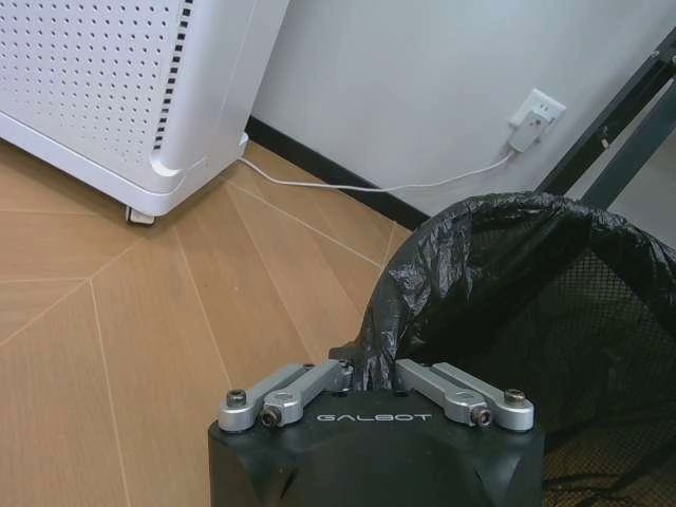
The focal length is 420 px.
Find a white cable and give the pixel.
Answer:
(349, 187)

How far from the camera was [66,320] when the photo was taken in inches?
20.11

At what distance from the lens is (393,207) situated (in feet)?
3.484

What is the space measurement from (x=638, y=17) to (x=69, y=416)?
1.101 m

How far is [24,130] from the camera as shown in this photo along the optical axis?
59.2 centimetres

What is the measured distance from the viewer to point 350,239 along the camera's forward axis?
0.932 meters

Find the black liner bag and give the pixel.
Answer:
[465,275]

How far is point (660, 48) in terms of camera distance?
2.276 feet

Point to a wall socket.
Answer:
(532, 119)

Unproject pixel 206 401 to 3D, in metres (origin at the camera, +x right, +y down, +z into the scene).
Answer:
(-0.166, 0.177, 0.514)

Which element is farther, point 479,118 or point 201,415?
point 479,118

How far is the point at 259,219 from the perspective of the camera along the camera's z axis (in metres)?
0.841

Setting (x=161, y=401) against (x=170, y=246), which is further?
(x=170, y=246)

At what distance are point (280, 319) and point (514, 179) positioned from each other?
0.655 meters

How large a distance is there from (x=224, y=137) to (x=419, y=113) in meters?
0.460

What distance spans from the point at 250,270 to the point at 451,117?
0.572 m

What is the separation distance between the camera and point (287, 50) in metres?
0.945

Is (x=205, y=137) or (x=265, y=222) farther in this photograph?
(x=265, y=222)

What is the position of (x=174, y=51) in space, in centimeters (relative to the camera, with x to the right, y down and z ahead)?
(-19.7, -24.8, 48.9)

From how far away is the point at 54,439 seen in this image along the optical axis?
0.416m
